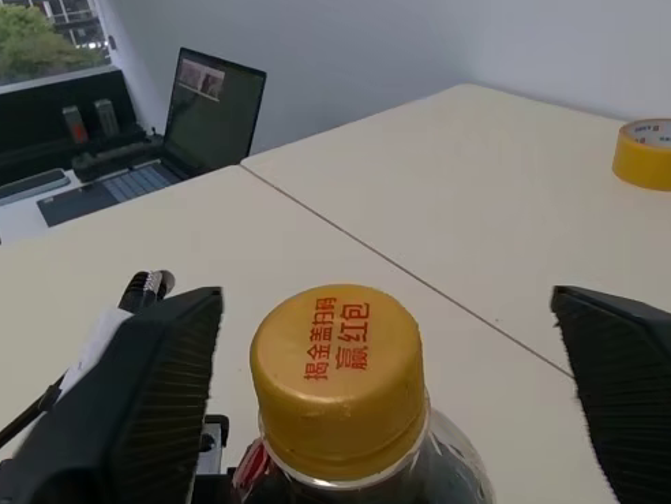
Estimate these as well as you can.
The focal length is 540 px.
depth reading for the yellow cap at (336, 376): 8.1 cm
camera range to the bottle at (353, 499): 8.9 cm
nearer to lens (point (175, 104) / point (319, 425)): point (319, 425)
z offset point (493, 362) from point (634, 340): 25.8 cm
